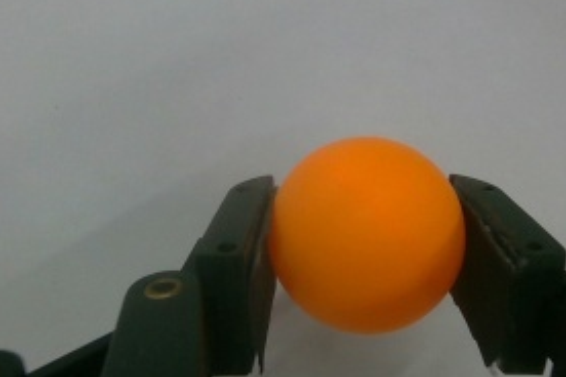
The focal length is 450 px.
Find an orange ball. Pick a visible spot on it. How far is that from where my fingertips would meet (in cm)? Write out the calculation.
Where the fingertips would meet: pixel (356, 214), depth ~ 11.4 cm
Orange ball: pixel (368, 232), depth ~ 6.7 cm
Ahead = object depth - fingertip depth = 6.7 - 11.4 = -4.7 cm
Right of the fingertips ~ -0.2 cm
Down from the fingertips ~ 0.0 cm
Total distance = sqrt(ahead**2 + right**2 + down**2) = sqrt((-4.7)**2 + (-0.2)**2 + 0.0**2) = 4.7 cm
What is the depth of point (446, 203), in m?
0.07
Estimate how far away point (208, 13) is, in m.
0.18
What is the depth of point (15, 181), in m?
0.14
